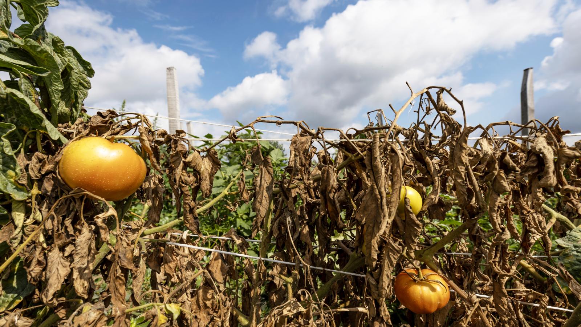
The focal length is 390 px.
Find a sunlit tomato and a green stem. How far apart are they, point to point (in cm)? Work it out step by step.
Sunlit tomato: pixel (101, 168), depth ~ 41.5 cm
Green stem: pixel (198, 210), depth ~ 51.7 cm
Gap across the image ~ 9.8 cm
Depth gap = 51.7 - 41.5 = 10.2 cm
Straight-line distance = sqrt(gap across the image**2 + depth gap**2) = sqrt(9.8**2 + 10.2**2) = 14.1 cm
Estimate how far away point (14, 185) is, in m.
0.432
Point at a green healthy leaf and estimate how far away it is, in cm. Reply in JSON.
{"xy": [49, 80], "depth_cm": 44.7}
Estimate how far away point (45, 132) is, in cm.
45.5
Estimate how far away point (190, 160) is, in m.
0.465
